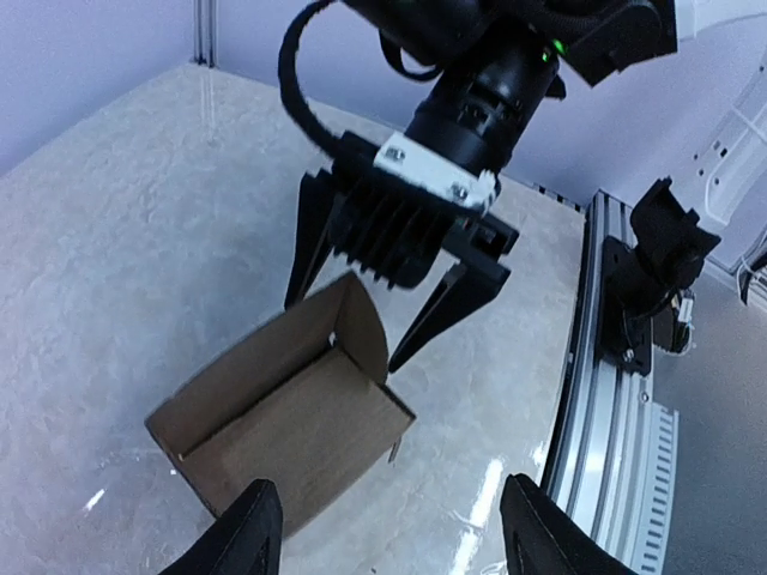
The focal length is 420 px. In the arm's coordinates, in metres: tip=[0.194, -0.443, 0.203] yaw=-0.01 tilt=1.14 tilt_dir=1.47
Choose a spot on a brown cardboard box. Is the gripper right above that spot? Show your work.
Brown cardboard box: pixel (296, 410)
Where the gripper would land: (334, 548)
Error right in the picture ~ -0.028 m
Error up in the picture ~ 0.060 m
Picture right, in the arm's axes = (cos(yaw), sin(yaw)) = (cos(-0.01), sin(-0.01)) = (1.000, -0.010)
Picture up, in the arm's axes = (-sin(yaw), cos(yaw)) = (0.010, 1.000)
Move = error right * picture right + error up * picture up = -0.028 * (1.000, -0.010) + 0.060 * (0.010, 1.000) = (-0.027, 0.060) m
New position = tip + move = (0.194, -0.443) + (-0.027, 0.060) = (0.167, -0.383) m
Distance to move = sqrt((-0.027)**2 + 0.060**2) = 0.066 m
Lined up (within 0.02 m)? 0.066 >= 0.02, so no
